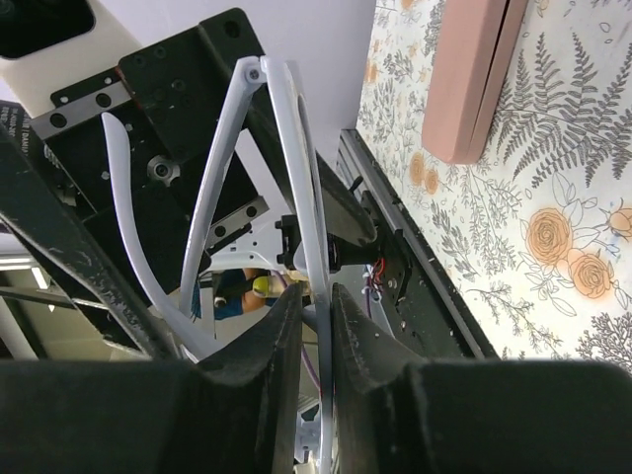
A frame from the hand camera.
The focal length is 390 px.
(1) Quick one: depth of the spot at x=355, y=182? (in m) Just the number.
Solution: 0.588
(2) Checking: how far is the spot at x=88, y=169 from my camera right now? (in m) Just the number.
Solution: 0.174
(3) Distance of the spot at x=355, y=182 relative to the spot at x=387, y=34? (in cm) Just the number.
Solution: 20.9
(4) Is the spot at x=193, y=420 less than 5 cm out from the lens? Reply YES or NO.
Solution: YES
